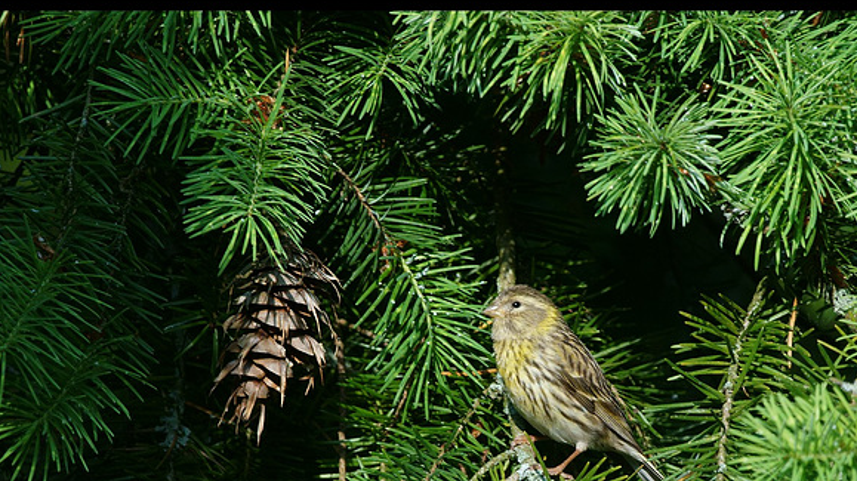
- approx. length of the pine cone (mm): 72
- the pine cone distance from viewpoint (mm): 435
